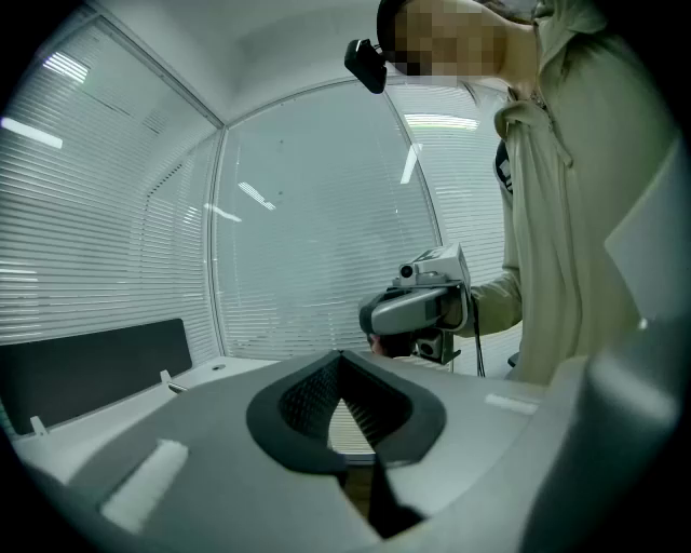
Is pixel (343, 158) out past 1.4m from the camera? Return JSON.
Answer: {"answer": false}
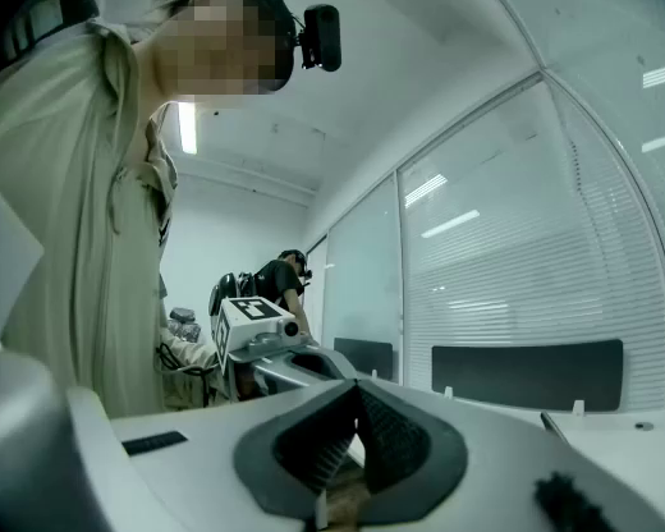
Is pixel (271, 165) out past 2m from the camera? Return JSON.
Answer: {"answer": true}
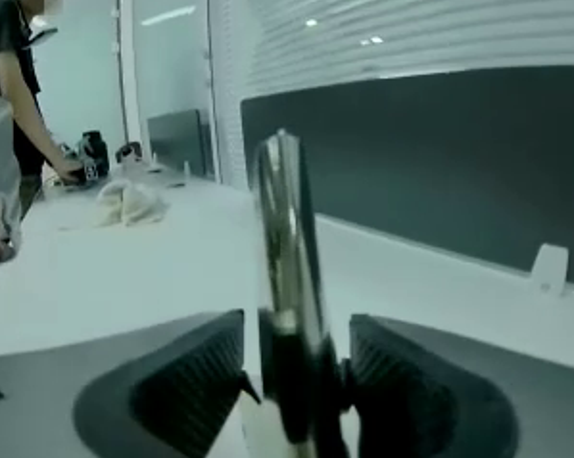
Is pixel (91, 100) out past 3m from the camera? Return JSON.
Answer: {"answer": false}
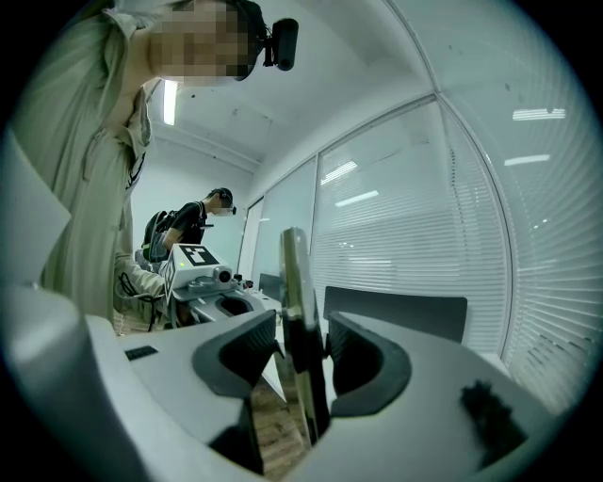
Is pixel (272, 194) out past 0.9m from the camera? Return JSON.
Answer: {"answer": true}
